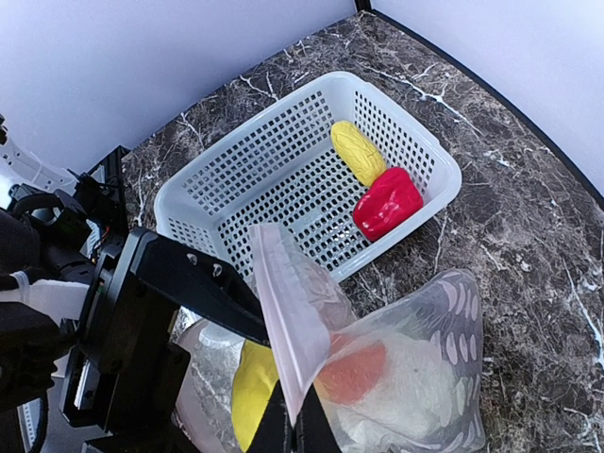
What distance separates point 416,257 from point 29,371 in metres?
0.405

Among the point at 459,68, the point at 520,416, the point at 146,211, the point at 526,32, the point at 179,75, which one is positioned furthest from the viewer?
the point at 179,75

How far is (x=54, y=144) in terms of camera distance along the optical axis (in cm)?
63.7

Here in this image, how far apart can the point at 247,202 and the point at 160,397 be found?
0.377m

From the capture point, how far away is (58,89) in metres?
0.540

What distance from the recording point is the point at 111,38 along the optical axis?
521mm

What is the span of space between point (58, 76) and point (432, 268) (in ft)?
2.605

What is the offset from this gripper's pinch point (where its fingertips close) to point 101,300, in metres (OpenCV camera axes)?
(-0.087, -0.019, 0.033)

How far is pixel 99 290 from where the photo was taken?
0.421 ft

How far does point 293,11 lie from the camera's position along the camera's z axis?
2.105 feet

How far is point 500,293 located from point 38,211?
0.490 meters

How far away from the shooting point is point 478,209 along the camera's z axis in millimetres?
391

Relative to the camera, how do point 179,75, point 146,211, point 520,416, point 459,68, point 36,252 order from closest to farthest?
1. point 36,252
2. point 520,416
3. point 459,68
4. point 146,211
5. point 179,75

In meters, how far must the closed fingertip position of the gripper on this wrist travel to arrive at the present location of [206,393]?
0.386

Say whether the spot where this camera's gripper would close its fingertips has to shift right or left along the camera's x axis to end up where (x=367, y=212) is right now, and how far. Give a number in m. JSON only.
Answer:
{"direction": "right", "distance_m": 0.088}

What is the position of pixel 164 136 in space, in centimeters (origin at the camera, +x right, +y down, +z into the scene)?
(-29.3, -20.6, 67.9)

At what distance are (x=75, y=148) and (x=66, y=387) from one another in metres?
0.762

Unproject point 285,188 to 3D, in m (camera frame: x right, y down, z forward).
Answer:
(-0.012, -0.060, 0.498)

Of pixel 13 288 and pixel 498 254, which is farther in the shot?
pixel 498 254

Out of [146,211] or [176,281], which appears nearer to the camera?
[176,281]

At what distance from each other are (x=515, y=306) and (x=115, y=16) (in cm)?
83.6

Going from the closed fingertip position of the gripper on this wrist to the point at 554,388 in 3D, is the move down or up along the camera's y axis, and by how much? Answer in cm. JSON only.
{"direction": "down", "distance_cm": 14.3}

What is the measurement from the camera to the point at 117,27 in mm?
509

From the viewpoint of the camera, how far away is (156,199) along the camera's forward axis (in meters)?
0.441

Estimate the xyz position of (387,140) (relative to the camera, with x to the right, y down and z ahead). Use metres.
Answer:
(0.127, -0.117, 0.413)

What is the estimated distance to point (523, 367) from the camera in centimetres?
29.4

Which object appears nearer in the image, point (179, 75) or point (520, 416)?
point (520, 416)
